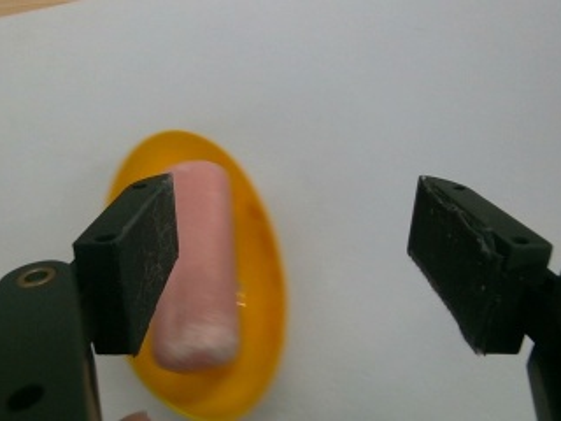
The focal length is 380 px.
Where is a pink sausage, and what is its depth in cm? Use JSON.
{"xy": [197, 316], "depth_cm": 12.7}
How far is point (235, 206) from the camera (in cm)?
18.9
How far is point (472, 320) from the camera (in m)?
0.082
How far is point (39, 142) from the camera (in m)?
0.238
